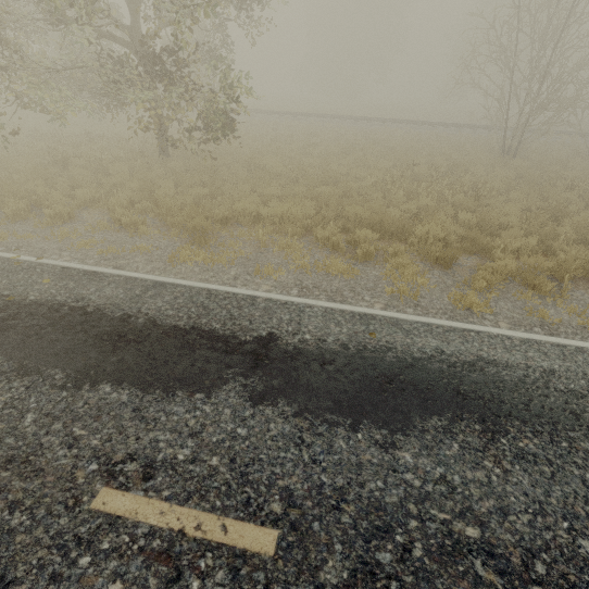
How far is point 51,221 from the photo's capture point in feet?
27.4

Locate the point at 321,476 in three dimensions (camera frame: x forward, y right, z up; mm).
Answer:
(3021, 234, -1615)

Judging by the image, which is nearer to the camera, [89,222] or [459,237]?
[89,222]

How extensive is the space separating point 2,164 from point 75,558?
13280 millimetres

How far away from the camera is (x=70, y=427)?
328cm

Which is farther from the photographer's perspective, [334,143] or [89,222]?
[334,143]

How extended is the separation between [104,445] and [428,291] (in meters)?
5.62

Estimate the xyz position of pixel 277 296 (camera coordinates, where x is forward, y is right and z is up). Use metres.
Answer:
(5.80, -0.28, -0.04)

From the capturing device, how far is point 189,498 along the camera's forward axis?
2.78m

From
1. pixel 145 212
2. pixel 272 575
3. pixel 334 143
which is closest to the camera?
pixel 272 575

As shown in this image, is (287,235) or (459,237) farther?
(459,237)

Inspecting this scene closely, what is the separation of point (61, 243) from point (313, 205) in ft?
19.8

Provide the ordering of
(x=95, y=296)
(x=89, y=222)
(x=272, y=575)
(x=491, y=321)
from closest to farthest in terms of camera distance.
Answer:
(x=272, y=575), (x=95, y=296), (x=491, y=321), (x=89, y=222)

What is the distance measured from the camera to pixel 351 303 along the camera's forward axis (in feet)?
19.5

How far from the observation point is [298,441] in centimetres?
331

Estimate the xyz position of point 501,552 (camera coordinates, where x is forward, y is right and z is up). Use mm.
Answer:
(2594, 1572, -1965)

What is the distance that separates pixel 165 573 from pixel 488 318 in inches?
221

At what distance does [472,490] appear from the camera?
3004 millimetres

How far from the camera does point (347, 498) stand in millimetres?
2870

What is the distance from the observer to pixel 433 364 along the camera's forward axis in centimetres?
447

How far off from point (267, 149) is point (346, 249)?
981 centimetres

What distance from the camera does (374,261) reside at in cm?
754

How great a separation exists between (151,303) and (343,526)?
159 inches
